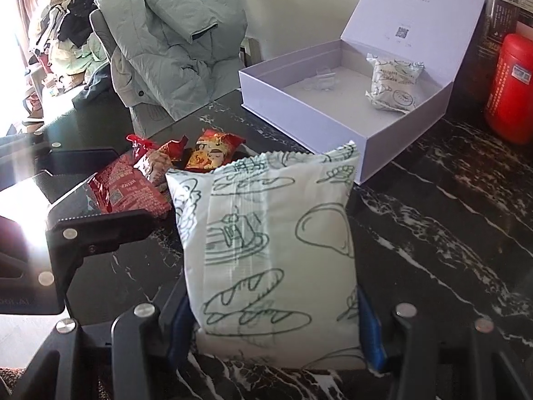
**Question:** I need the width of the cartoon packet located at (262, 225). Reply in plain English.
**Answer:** About 5.6 centimeters.

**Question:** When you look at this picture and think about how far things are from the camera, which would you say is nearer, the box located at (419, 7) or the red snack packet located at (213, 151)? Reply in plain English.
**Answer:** The red snack packet.

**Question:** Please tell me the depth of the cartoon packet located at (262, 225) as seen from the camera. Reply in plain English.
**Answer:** About 9.0 centimeters.

